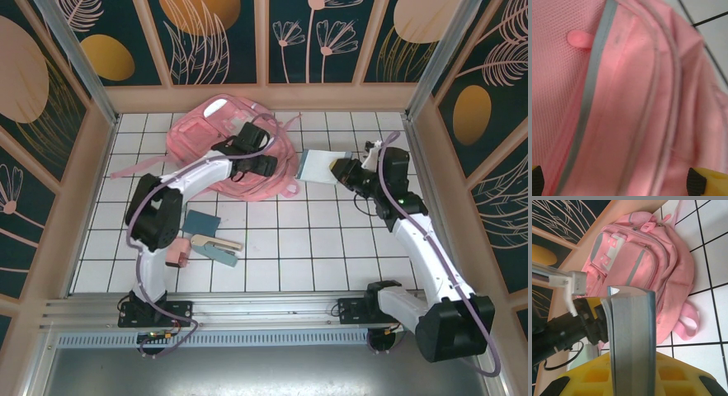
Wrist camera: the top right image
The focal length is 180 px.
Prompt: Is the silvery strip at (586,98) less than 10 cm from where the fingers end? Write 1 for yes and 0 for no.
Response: 1

